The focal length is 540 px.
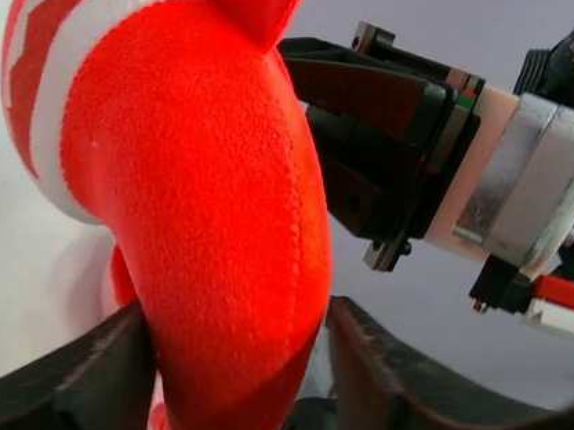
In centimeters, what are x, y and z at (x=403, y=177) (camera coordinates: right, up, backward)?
(4.0, 1.3, -19.1)

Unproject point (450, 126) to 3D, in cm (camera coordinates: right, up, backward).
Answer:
(5.4, 2.9, -18.3)

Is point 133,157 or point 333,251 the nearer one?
point 133,157

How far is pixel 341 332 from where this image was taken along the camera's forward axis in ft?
0.40

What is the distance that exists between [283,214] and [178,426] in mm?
58

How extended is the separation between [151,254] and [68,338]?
1.062 ft

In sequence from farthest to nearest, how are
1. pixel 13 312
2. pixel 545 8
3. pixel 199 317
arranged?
pixel 545 8 → pixel 13 312 → pixel 199 317

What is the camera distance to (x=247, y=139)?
0.12 metres

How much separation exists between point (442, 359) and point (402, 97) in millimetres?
598

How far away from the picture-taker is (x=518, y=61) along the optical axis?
588mm

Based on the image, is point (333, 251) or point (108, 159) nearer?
point (108, 159)

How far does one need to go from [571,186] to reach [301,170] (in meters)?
0.08

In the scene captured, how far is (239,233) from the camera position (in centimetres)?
11.5

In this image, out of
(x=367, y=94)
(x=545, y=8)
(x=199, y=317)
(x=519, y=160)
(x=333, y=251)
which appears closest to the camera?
(x=199, y=317)

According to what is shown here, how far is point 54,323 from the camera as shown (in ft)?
1.29

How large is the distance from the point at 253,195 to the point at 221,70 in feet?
0.10

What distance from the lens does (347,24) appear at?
0.64m

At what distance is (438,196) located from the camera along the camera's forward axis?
0.635 ft

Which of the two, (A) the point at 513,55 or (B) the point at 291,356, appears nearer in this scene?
(B) the point at 291,356

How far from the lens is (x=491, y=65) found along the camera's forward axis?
1.961ft

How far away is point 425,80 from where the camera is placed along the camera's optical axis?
184 mm

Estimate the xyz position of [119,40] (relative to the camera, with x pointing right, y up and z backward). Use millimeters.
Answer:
(-39, 40, -126)

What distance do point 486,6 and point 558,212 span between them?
501 millimetres
